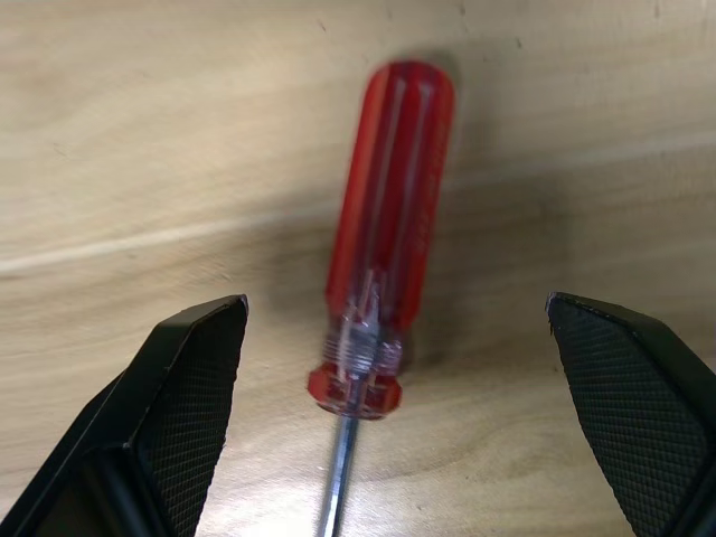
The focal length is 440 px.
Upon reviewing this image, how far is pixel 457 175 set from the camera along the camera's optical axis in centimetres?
12.3

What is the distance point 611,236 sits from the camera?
119 millimetres

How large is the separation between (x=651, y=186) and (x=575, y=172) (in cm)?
2.1

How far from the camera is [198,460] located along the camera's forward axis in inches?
2.84

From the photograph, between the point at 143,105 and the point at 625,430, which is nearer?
the point at 625,430

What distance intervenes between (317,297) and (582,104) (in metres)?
0.092

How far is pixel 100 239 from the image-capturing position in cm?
12.8

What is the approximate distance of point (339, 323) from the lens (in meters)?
0.109

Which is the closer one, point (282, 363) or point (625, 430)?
point (625, 430)

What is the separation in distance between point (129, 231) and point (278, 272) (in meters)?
0.046

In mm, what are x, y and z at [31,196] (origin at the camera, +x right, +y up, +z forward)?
(-97, 22, 130)

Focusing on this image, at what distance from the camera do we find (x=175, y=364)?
0.067 meters

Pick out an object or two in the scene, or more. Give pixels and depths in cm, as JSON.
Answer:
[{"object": "slim red-handled screwdriver", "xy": [393, 213], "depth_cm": 10.7}]

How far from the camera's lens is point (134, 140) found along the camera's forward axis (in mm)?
130

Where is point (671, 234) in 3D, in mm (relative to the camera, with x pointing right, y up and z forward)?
(86, 10, 119)

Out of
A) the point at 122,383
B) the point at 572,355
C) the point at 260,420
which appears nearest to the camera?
the point at 122,383

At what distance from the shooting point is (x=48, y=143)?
0.431ft

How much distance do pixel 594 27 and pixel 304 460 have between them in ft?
0.480
